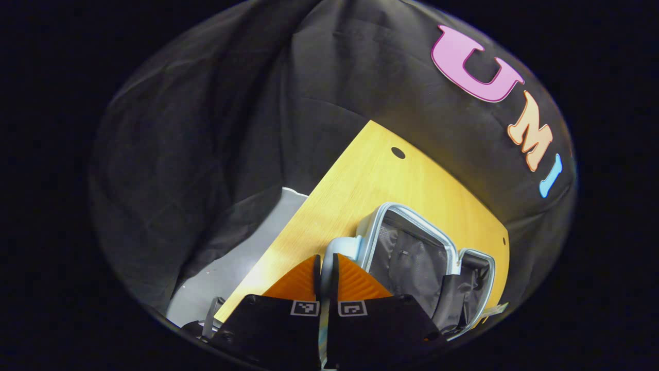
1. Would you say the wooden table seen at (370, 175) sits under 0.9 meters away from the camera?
yes
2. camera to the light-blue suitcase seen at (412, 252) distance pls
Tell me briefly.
That's 0.238 meters.
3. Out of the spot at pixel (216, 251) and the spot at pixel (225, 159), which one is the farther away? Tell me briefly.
The spot at pixel (216, 251) is the more distant one.
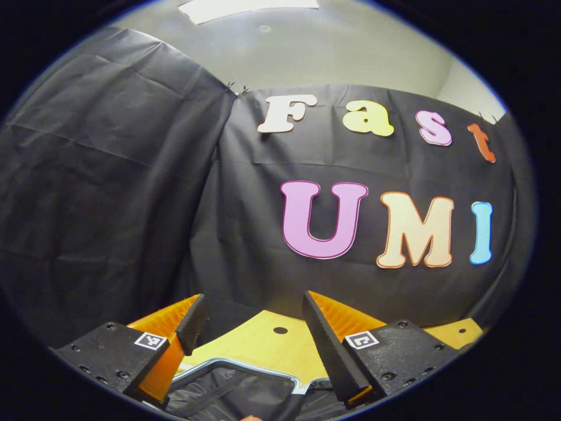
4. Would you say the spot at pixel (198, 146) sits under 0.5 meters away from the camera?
no
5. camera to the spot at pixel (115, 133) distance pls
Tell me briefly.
That's 0.359 meters.
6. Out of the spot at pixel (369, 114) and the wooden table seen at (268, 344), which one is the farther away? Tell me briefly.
The spot at pixel (369, 114) is the more distant one.
